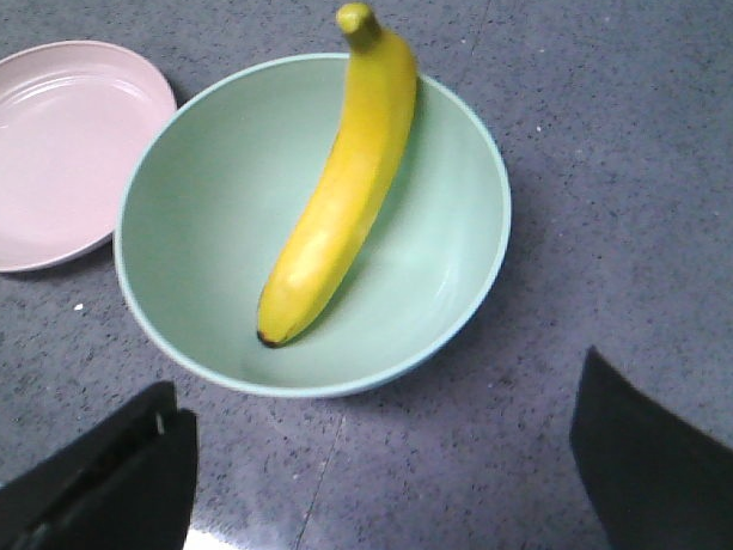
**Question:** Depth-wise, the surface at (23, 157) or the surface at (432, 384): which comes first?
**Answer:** surface at (432, 384)

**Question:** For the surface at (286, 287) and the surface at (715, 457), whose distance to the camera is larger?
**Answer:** surface at (286, 287)

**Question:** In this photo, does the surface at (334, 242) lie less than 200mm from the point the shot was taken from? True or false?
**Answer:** False.

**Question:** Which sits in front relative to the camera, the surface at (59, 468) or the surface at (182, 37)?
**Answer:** surface at (59, 468)

